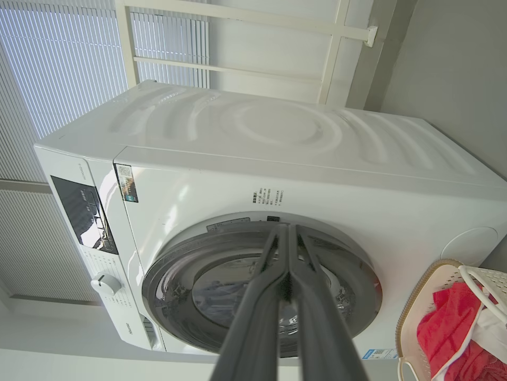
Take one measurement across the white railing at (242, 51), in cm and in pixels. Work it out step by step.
True span ≈ 88.1 cm
Edge pixels: (122, 51), (337, 51)
Span in pixels = 337 − 122 = 215 px
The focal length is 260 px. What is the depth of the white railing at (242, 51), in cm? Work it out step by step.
Distance from the camera = focal length × true span / span in pixels = 260 × 88.1 / 215 = 106.5 cm
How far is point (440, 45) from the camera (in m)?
0.730
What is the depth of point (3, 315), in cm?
208.4
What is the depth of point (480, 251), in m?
0.485
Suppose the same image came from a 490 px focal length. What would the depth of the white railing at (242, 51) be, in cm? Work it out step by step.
Distance from the camera = focal length × true span / span in pixels = 490 × 88.1 / 215 = 200.8 cm
